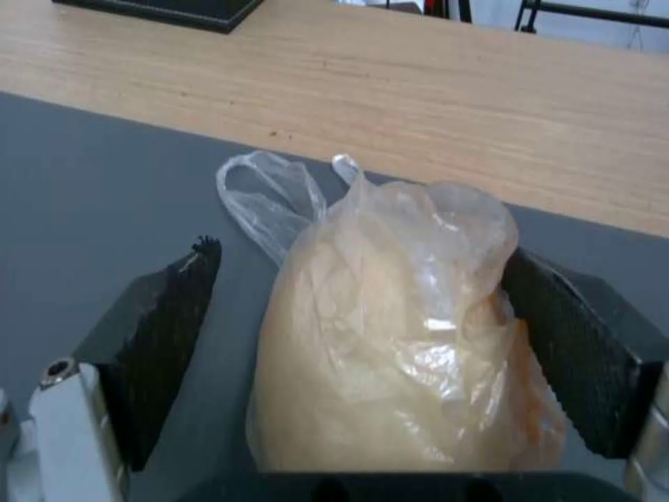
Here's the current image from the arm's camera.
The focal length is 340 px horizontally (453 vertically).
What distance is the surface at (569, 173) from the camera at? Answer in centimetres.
20.6 centimetres or so.
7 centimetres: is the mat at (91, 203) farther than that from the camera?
yes
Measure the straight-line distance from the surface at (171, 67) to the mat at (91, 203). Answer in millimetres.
My estimate is 126 millimetres.
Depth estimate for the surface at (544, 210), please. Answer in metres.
It's 0.185 metres away.
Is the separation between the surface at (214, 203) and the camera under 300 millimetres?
yes
